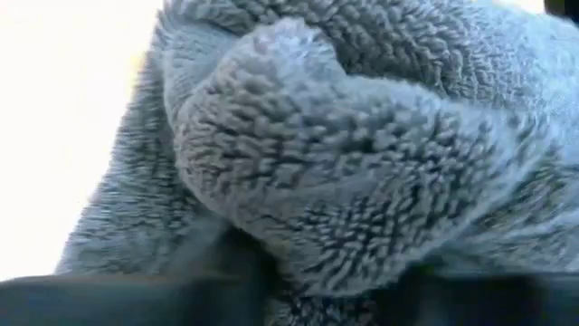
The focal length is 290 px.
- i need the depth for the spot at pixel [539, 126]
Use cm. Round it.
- Somewhere near 8cm.
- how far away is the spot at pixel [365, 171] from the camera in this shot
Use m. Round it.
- 0.07m from the camera.
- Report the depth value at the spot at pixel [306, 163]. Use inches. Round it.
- I'd say 3in.
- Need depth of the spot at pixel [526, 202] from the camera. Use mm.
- The spot at pixel [526, 202] sits about 77mm away.
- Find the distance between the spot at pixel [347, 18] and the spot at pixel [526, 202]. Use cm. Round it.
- Around 7cm, point to point.
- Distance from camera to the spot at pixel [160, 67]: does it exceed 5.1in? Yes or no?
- no
